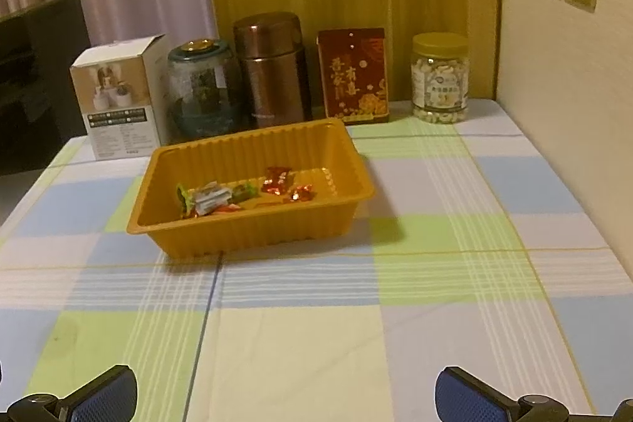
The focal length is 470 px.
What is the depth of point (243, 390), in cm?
40.0
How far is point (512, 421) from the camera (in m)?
0.088
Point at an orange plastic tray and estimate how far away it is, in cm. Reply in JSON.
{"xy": [320, 153], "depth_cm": 66.4}
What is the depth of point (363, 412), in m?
0.368
